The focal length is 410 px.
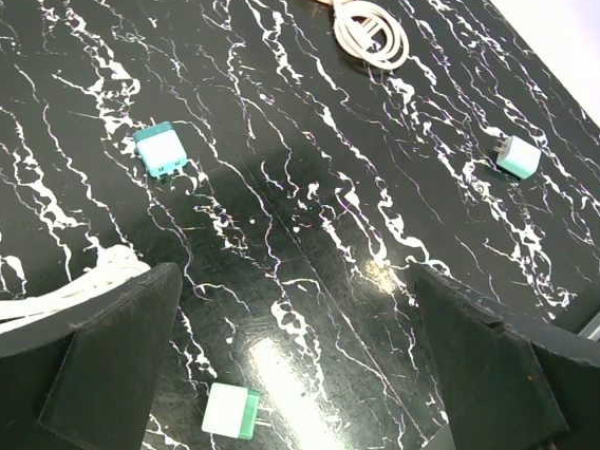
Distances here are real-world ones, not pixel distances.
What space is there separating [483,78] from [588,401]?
63.0 cm

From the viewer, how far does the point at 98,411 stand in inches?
3.65

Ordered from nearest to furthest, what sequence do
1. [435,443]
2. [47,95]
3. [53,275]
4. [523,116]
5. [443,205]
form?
[53,275], [435,443], [47,95], [443,205], [523,116]

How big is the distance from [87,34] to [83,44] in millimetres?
16

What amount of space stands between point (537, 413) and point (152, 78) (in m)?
0.500

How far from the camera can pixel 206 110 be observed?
0.480 m

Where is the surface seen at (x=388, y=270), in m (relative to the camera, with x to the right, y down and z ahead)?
(0.099, 0.052, 0.464)

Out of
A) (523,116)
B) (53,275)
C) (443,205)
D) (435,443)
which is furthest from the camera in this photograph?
(523,116)

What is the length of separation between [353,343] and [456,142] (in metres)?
0.305

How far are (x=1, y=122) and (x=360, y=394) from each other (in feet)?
1.512

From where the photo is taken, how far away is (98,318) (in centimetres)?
9.3

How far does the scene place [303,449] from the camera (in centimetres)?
38.5

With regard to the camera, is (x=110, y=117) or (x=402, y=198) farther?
(x=402, y=198)

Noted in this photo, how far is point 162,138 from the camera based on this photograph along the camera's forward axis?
0.427 meters

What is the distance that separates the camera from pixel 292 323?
16.56 inches

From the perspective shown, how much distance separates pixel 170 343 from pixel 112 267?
90mm

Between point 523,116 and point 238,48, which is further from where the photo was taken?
point 523,116

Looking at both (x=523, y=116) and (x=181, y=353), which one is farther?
(x=523, y=116)

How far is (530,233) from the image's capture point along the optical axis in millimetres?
526

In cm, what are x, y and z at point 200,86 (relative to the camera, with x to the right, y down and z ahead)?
(-11.8, -16.5, 48.8)

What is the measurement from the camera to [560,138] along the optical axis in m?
0.594

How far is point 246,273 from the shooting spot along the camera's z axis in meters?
0.427

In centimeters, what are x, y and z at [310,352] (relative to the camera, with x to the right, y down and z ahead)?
(1.0, 12.8, 41.5)
